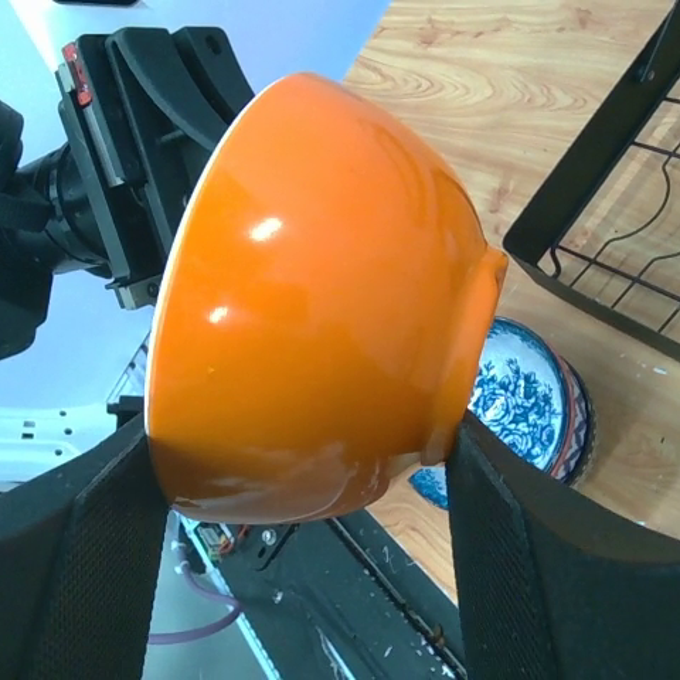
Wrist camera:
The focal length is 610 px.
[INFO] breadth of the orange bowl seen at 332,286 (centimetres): 6.4
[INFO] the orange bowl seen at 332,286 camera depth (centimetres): 11.2
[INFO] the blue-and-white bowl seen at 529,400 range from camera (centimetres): 38.8
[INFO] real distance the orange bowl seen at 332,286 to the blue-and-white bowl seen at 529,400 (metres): 0.306
